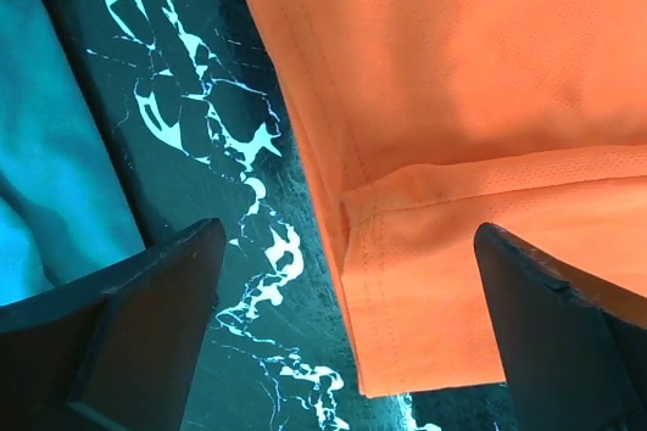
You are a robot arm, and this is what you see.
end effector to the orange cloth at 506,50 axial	5.3 cm.
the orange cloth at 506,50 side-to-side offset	Right 5.2 cm.
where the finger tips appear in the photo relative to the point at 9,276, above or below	Above.
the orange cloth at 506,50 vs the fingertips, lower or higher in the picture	Higher.
